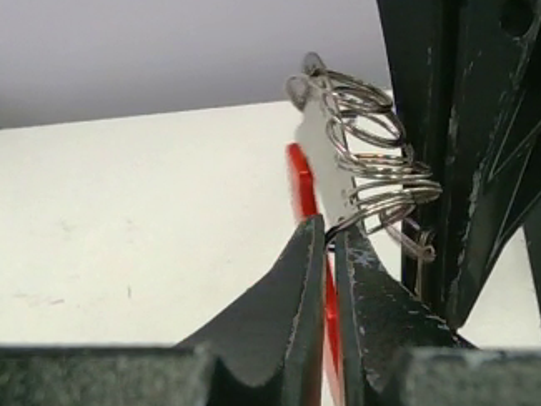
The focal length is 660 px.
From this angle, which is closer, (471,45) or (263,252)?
(471,45)

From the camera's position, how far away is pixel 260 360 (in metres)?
0.075

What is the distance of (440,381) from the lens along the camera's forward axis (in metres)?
0.033

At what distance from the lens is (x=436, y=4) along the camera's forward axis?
6.10 inches

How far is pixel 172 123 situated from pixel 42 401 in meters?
0.757

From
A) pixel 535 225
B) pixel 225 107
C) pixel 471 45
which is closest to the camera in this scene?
pixel 471 45

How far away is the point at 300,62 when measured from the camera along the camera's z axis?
78.6 cm

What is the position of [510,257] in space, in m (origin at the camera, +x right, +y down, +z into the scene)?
(0.196, 0.044, 0.520)

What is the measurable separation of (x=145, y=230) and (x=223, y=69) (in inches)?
10.23

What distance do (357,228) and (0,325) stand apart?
534mm

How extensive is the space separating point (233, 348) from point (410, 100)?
0.352 ft

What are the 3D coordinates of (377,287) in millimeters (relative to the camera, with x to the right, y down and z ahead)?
(17, 13, 102)

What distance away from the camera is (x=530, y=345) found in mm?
459

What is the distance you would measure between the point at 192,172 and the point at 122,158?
98 mm

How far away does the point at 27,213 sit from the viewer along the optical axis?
0.714m

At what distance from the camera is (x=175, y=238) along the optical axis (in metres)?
0.630

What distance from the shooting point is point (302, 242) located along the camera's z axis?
0.127 metres

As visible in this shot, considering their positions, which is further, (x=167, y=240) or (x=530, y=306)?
(x=167, y=240)

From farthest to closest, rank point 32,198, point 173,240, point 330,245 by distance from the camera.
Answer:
point 32,198 → point 173,240 → point 330,245

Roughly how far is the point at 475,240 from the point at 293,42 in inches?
25.18

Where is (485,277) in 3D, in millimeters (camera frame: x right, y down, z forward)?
(58, 20, 173)

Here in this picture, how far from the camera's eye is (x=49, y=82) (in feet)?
2.869

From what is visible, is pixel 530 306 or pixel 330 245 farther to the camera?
pixel 530 306
